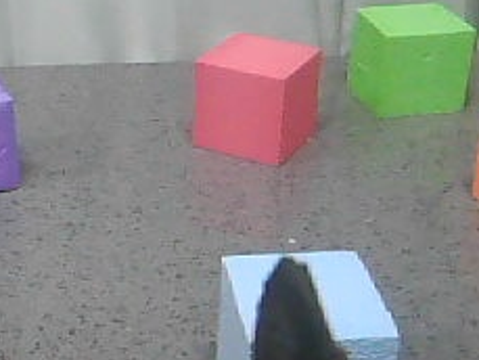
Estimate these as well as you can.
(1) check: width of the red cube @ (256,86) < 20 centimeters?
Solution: Yep
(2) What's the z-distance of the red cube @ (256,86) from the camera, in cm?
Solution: About 63 centimeters
